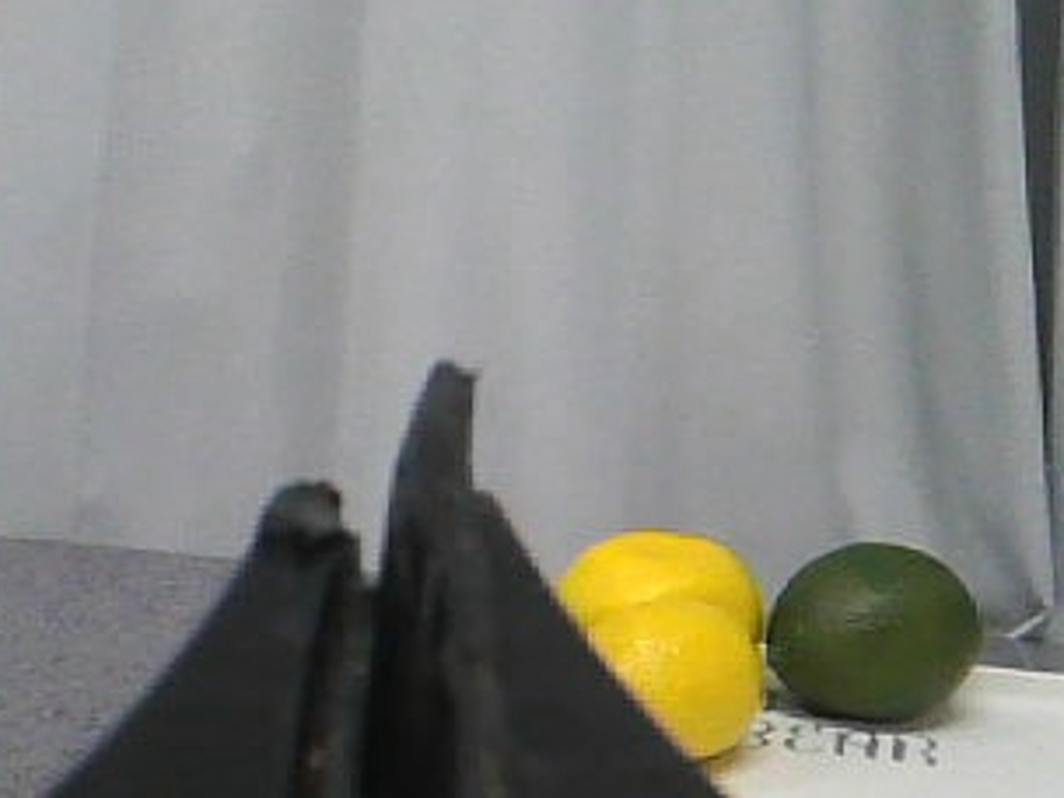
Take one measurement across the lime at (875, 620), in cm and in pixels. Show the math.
Real size ≈ 6.6 cm
Opposite edges: (875, 544), (875, 719)
Size in the image = 719 - 544 = 175 px
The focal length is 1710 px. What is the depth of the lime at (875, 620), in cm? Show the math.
Distance = focal length × real size / size in the image = 1710 × 6.6 / 175 = 64.5 cm
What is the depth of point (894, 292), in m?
0.809
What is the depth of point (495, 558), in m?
0.106
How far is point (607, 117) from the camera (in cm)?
80.6
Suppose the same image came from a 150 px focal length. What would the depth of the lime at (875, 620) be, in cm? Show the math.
Distance = focal length × real size / size in the image = 150 × 6.6 / 175 = 5.7 cm
